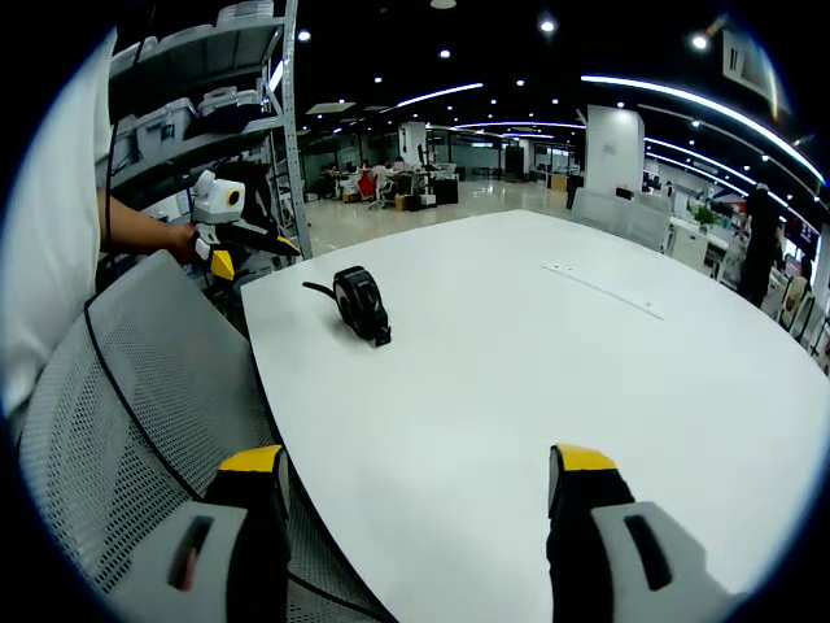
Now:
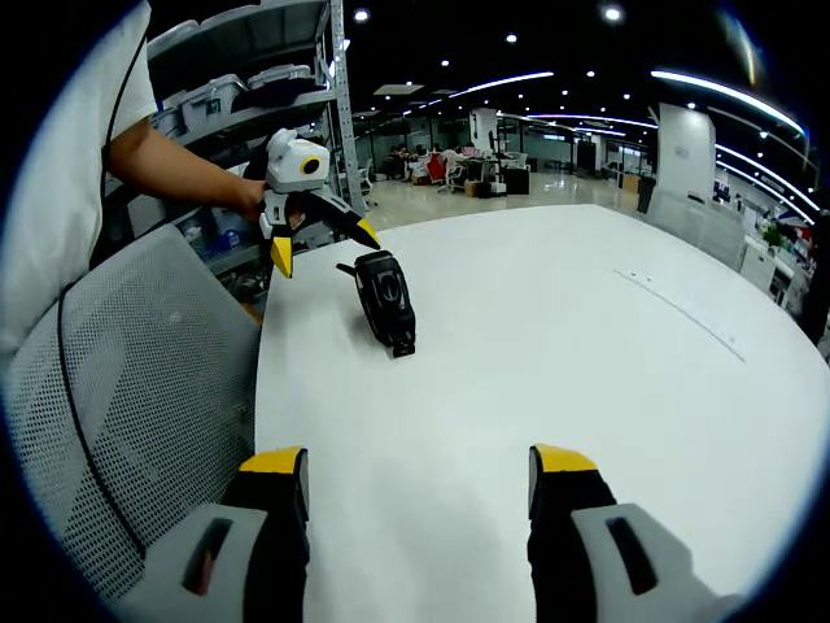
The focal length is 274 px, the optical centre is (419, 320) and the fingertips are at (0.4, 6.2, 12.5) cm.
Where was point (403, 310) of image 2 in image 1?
[378, 311]
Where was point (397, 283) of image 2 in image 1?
[373, 290]
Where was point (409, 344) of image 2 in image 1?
[386, 335]
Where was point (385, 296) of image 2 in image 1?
[366, 300]
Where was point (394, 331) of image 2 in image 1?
[373, 327]
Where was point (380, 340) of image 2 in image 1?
[361, 336]
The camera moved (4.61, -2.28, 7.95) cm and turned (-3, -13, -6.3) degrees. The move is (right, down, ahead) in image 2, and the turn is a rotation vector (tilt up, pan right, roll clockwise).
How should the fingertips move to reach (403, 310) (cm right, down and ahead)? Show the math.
In image 1: (378, 311)
Lens distortion: small
With the camera's turn undone = (378, 311) rotated by (3, 13, 6.3) degrees = (442, 296)
Disparity in x = 442 − 403 = 39 px
Pixels from centre = 442 − 419 = 23 px
Depth = (focal length × move right − pixels from centre × move ahead) / disparity = (274 × 4.61 − 23 × 7.95) / 39 = (1263.14 − 182.85) / 39 = 1080.29 / 39 = 27.7 cm
Right of the camera = (x − centre x) × depth / focal length = (403 − 419) × 27.7 / 274 = -1.6 cm
Down from the camera = (y − centre y) × depth / focal length = (310 − 320) × 27.7 / 274 = -1.0 cm
Offset = (right, down, depth) − fingertips = (-1.6, -1.0, 27.7) − (0.4, 6.2, 12.5) = (-2.0, -7.2, 15.2) cm
Between the fingers? no
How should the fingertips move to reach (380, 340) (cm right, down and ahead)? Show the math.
In image 1: (361, 336)
Lens distortion: small
With the camera's turn undone = (361, 336) rotated by (3, 13, 6.3) degrees = (423, 318)
Disparity in x = 423 − 380 = 43 px
Pixels from centre = 423 − 419 = 4 px
Depth = (focal length × move right − pixels from centre × move ahead) / disparity = (274 × 4.61 − 4 × 7.95) / 43 = (1263.14 − 31.8) / 43 = 1231.34 / 43 = 28.6 cm
Right of the camera = (x − centre x) × depth / focal length = (380 − 419) × 28.6 / 274 = -4.1 cm
Down from the camera = (y − centre y) × depth / focal length = (340 − 320) × 28.6 / 274 = 2.1 cm
Offset = (right, down, depth) − fingertips = (-4.1, 2.1, 28.6) − (0.4, 6.2, 12.5) = (-4.5, -4.1, 16.1) cm
Between the fingers? no
